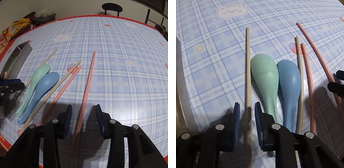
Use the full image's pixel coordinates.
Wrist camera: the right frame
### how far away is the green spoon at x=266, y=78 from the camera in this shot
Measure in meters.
0.14 m

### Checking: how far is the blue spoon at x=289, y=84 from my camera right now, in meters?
0.14 m

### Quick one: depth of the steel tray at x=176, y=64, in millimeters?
113 mm

